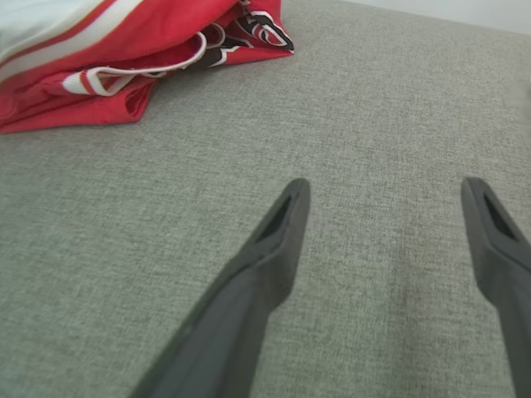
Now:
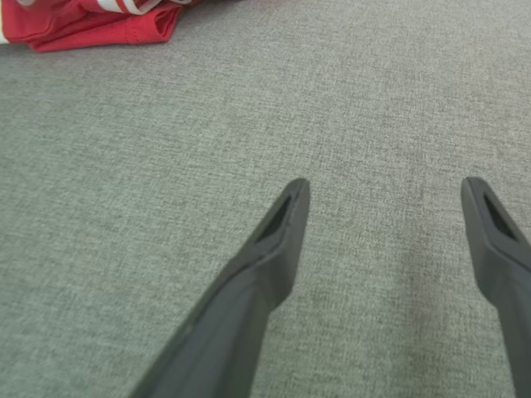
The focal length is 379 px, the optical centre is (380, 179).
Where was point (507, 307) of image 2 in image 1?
on the gripper
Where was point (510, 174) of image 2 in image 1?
hidden
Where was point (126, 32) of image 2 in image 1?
[94, 113]
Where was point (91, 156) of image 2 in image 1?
[49, 262]
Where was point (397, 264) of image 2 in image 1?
[378, 389]
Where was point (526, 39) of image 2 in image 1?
[511, 108]
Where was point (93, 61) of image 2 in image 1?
[58, 144]
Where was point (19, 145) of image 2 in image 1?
out of view
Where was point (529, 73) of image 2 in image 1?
[514, 149]
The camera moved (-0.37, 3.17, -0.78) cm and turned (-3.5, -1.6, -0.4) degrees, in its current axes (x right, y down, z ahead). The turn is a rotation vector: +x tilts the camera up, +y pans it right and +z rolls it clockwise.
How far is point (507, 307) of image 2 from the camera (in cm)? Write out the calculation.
In image 1: it moves with the camera, so can't triangulate
Depth by eye ≈ 7.5 cm
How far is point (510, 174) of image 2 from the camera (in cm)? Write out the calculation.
In image 1: hidden, so can't triangulate
Depth by eye ≈ 16.7 cm
